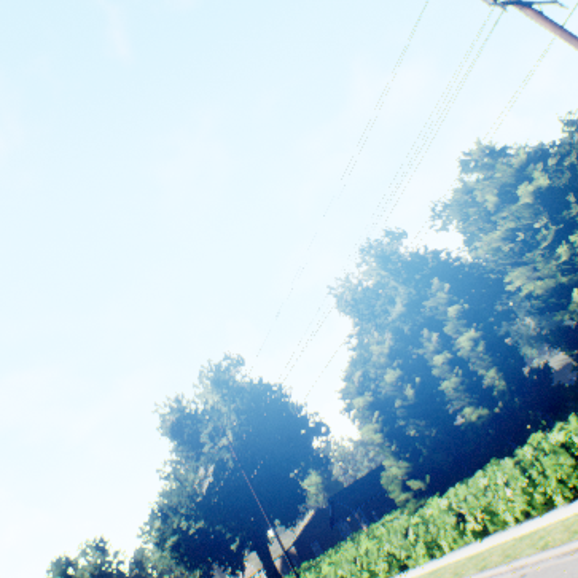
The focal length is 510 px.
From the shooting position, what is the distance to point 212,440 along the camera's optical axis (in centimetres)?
5577

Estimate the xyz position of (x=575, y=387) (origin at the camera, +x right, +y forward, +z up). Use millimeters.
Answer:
(28140, 53159, -9390)

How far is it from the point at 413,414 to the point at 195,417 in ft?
81.2

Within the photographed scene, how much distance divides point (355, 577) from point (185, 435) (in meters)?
29.8

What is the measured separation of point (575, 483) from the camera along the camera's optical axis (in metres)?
14.9

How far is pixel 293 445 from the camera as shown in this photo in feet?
210

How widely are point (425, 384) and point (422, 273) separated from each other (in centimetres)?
1919

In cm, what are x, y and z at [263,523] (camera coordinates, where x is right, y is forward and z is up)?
(-278, 5443, -2331)

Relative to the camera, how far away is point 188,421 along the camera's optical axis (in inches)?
2422

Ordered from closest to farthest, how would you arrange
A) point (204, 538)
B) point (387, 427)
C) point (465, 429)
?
point (387, 427) → point (465, 429) → point (204, 538)

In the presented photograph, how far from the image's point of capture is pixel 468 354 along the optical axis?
50827 millimetres

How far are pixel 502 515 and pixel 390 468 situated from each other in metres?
24.1

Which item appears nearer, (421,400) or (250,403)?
(421,400)

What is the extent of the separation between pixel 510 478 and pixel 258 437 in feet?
120

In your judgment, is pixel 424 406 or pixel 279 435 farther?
pixel 279 435

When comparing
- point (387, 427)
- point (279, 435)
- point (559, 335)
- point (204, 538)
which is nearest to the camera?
point (387, 427)

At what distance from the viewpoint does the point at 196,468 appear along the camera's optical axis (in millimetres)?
55964

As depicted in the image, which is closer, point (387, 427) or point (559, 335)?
point (387, 427)

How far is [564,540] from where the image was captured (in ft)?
40.4

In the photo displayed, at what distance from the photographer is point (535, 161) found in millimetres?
75275

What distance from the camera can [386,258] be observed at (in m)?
59.6

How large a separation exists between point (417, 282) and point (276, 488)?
92.3 feet

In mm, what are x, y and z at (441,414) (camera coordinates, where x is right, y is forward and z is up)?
(12156, 43028, -9843)
